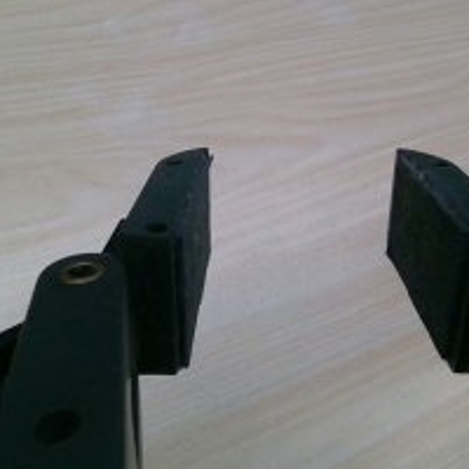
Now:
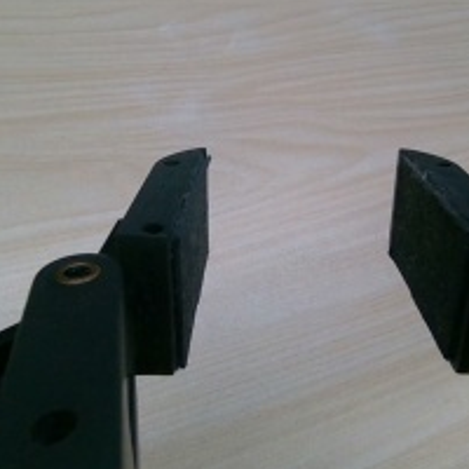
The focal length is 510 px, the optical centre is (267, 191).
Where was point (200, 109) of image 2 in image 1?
[147, 106]
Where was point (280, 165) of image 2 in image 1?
[231, 160]
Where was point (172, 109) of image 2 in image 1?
[117, 108]
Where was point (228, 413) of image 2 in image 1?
[175, 426]
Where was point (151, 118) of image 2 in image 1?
[94, 119]
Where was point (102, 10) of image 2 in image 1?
[42, 7]
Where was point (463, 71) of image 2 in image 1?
[425, 50]
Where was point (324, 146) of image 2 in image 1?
[278, 137]
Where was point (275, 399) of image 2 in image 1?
[225, 408]
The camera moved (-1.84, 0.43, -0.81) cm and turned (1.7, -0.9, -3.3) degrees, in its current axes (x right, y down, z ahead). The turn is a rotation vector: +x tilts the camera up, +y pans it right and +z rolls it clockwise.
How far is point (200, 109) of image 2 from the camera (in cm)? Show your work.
In image 1: (147, 106)
Lens distortion: small
With the camera's turn undone = (147, 106) rotated by (-1.7, 0.9, 3.3) degrees = (161, 115)
Disparity in x = 161 - 200 = -39 px
Pixels from centre = 161 - 267 = -106 px
Depth = (focal length × move right - pixels from centre × move ahead) / disparity = (510 × (-1.84) - (-106) × (-0.81)) / (-39) = (-938.4 - 85.86) / (-39) = -1024.26 / (-39) = 26.3 cm
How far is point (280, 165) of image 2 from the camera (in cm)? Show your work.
In image 1: (231, 160)
Lens distortion: small
With the camera's turn undone = (231, 160) rotated by (-1.7, 0.9, 3.3) degrees = (240, 173)
Disparity in x = 240 - 280 = -40 px
Pixels from centre = 240 - 267 = -27 px
Depth = (focal length × move right - pixels from centre × move ahead) / disparity = (510 × (-1.84) - (-27) × (-0.81)) / (-40) = (-938.4 - 21.87) / (-40) = -960.27 / (-40) = 24.0 cm
